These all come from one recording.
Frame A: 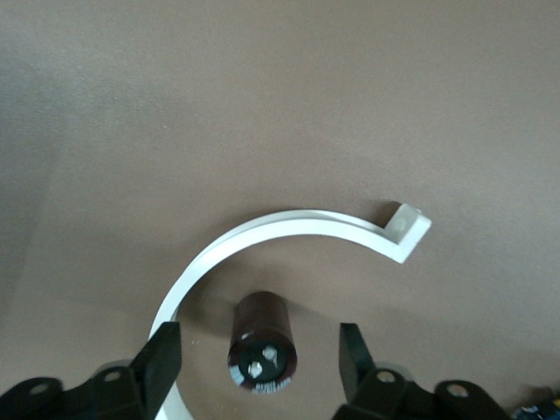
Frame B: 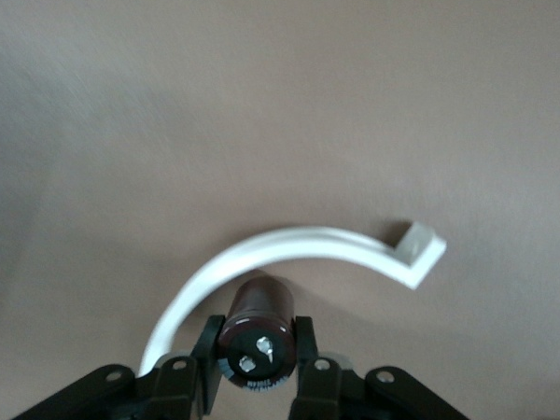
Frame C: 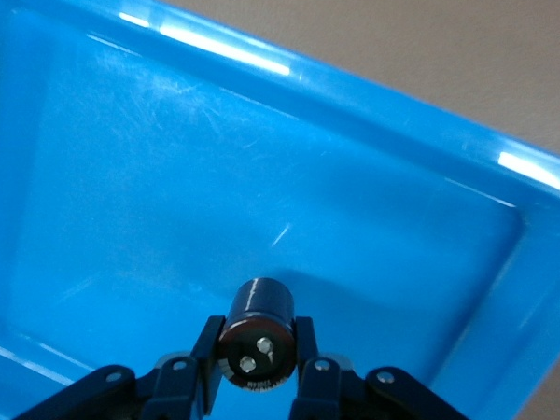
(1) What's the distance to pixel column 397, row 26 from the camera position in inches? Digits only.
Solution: 6.5
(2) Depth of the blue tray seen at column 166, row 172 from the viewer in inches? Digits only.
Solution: 7.8
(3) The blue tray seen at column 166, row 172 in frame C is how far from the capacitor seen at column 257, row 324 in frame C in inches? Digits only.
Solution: 4.1
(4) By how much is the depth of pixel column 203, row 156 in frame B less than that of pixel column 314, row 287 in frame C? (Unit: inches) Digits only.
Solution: 1.2
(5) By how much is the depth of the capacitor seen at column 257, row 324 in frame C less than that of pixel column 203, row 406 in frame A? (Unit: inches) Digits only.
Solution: 2.7
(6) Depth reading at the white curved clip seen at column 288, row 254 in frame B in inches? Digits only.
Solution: 6.5
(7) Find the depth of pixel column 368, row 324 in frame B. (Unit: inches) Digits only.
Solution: 7.4
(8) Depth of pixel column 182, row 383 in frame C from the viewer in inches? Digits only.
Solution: 4.2
